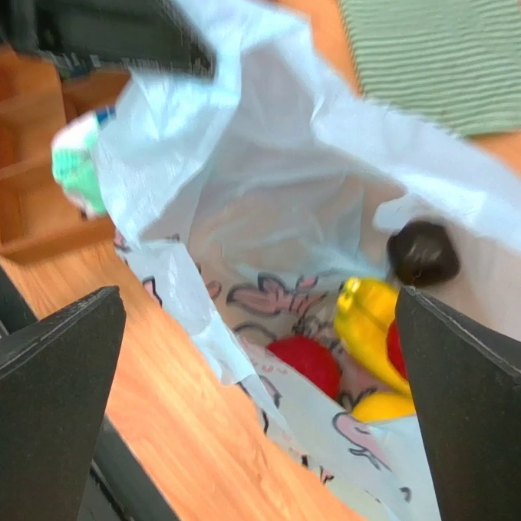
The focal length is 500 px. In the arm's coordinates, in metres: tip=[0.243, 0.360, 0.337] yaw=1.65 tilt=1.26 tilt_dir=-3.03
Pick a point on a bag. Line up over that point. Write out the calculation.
Bag: pixel (265, 238)
Going straight down, the gripper lands at: (298, 392)
Gap right in the picture ≈ -0.024 m
Gap up in the picture ≈ 0.127 m
Picture right, in the arm's axes = (cos(yaw), sin(yaw)) = (cos(1.65), sin(1.65)) = (-0.079, 0.997)
Picture up, in the arm's axes = (-sin(yaw), cos(yaw)) = (-0.997, -0.079)
Move = gap right · picture right + gap up · picture up = -0.024 · (-0.079, 0.997) + 0.127 · (-0.997, -0.079) = (-0.125, -0.034) m
New position = tip + move = (0.243, 0.360) + (-0.125, -0.034) = (0.118, 0.326) m
Length of the move = √((-0.125)² + (-0.034)²) = 0.130 m
Lined up already (within 0.02 m)? 0.130 ≥ 0.02, so no
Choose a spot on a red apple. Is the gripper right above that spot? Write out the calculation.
Red apple: pixel (299, 351)
Going straight down, the gripper lands at: (298, 392)
Gap right in the picture ≈ 0.004 m
Gap up in the picture ≈ 0.029 m
Picture right, in the arm's axes = (cos(yaw), sin(yaw)) = (cos(1.65), sin(1.65)) = (-0.079, 0.997)
Picture up, in the arm's axes = (-sin(yaw), cos(yaw)) = (-0.997, -0.079)
Move = gap right · picture right + gap up · picture up = 0.004 · (-0.079, 0.997) + 0.029 · (-0.997, -0.079) = (-0.029, 0.002) m
New position = tip + move = (0.243, 0.360) + (-0.029, 0.002) = (0.214, 0.362) m
Length of the move = √((-0.029)² + 0.002²) = 0.029 m
Lined up (within 0.02 m)? 0.029 ≥ 0.02, so no
